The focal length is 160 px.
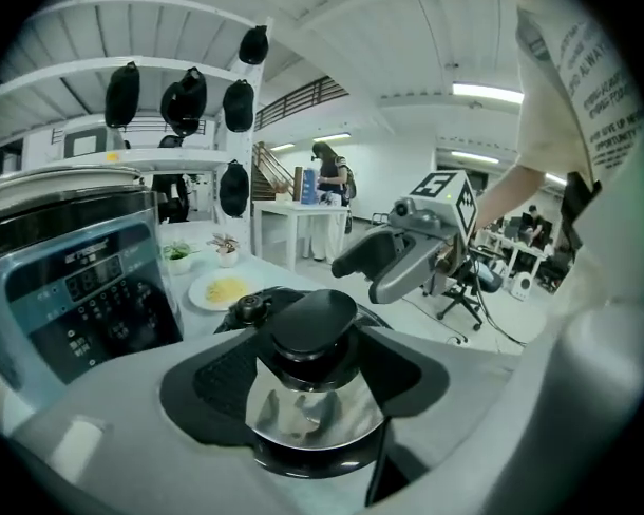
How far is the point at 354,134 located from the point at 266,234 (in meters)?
4.10

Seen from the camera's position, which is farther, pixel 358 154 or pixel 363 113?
pixel 358 154

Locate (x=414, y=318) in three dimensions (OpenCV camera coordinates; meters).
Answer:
(0.792, 0.523, 1.232)

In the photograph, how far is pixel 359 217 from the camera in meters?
4.40

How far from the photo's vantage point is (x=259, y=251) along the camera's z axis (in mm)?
1583

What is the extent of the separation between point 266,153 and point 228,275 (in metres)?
5.95

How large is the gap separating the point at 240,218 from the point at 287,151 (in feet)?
18.09

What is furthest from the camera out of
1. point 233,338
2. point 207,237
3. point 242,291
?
point 207,237

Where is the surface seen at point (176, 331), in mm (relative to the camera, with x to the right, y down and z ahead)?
(-157, 84, 127)

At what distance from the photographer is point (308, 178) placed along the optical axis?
1.33 meters

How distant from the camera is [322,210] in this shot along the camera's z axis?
1.33 metres

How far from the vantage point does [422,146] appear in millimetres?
3071

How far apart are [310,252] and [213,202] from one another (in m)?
1.40

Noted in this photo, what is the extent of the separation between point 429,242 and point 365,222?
4413 millimetres

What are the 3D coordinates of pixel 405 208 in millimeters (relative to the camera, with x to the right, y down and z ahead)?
(108, -62, 187)

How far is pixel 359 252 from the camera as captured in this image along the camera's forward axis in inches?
8.04

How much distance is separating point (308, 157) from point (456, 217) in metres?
5.46

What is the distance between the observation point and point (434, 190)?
6.38 inches

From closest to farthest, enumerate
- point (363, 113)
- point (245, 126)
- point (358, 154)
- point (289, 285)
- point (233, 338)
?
1. point (233, 338)
2. point (289, 285)
3. point (245, 126)
4. point (363, 113)
5. point (358, 154)

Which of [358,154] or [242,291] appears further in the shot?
[358,154]

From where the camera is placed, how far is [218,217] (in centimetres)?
107.2

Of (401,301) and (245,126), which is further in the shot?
(401,301)

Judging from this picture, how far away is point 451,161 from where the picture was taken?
3.41 metres
